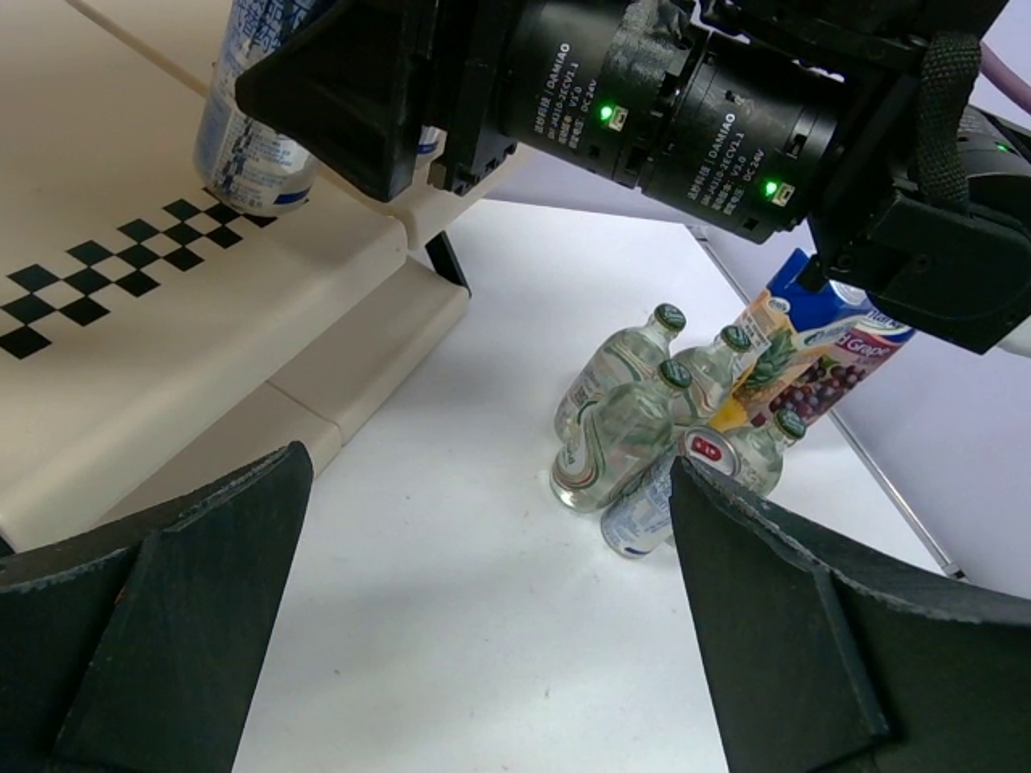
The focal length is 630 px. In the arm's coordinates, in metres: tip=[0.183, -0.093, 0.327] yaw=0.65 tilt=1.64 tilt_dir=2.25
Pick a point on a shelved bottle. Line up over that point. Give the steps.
Shelved bottle: at (632, 353)
Where the gripper would land: (290, 768)
Gap right in the picture ≈ 0.187 m
Gap up in the picture ≈ 0.302 m
Picture right, in the arm's axes = (cos(yaw), sin(yaw)) = (cos(0.65), sin(0.65)) = (0.796, 0.605)
Picture up, in the arm's axes = (-sin(yaw), cos(yaw)) = (-0.605, 0.796)
Move = gap right · picture right + gap up · picture up = 0.187 · (0.796, 0.605) + 0.302 · (-0.605, 0.796) = (-0.034, 0.354) m
New position = tip + move = (0.183, -0.093) + (-0.034, 0.354) = (0.149, 0.261) m
Distance to move = √((-0.034)² + 0.354²) = 0.356 m
Lined up to begin with (within 0.02 m)? 0.356 ≥ 0.02, so no
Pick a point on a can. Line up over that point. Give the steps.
Can: at (255, 169)
Where the gripper would land: (290, 768)
Gap right in the picture ≈ -0.098 m
Gap up in the picture ≈ 0.175 m
Picture right, in the arm's axes = (cos(yaw), sin(yaw)) = (cos(0.65), sin(0.65)) = (0.796, 0.605)
Picture up, in the arm's axes = (-sin(yaw), cos(yaw)) = (-0.605, 0.796)
Move = gap right · picture right + gap up · picture up = -0.098 · (0.796, 0.605) + 0.175 · (-0.605, 0.796) = (-0.184, 0.080) m
New position = tip + move = (0.183, -0.093) + (-0.184, 0.080) = (-0.001, -0.013) m
Distance to move = √((-0.184)² + 0.080²) = 0.201 m
Lined up to begin with (within 0.02 m)? 0.201 ≥ 0.02, so no
